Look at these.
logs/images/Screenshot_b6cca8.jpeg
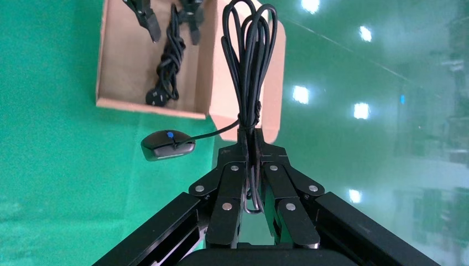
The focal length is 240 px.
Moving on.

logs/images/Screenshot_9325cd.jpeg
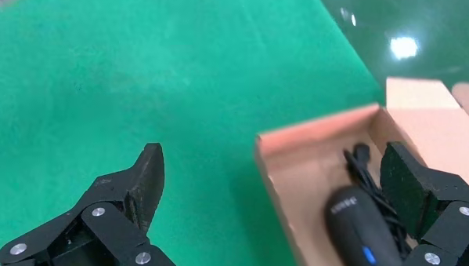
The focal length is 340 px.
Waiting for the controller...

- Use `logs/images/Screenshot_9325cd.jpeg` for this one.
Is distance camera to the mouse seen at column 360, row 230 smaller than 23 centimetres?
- nope
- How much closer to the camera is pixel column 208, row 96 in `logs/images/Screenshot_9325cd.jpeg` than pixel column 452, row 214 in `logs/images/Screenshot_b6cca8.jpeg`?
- 69.1 centimetres
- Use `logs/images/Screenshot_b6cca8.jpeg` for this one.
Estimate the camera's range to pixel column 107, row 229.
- 39.6 centimetres
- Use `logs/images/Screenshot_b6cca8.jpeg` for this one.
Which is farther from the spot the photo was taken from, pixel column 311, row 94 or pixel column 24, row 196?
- pixel column 311, row 94
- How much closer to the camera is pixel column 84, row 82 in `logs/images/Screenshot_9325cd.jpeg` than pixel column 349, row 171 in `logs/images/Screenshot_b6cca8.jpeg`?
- 22.4 centimetres
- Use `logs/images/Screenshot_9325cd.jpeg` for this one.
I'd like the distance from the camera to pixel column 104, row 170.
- 43.8 centimetres
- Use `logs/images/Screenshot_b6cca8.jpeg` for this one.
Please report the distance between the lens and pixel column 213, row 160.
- 49.7 centimetres
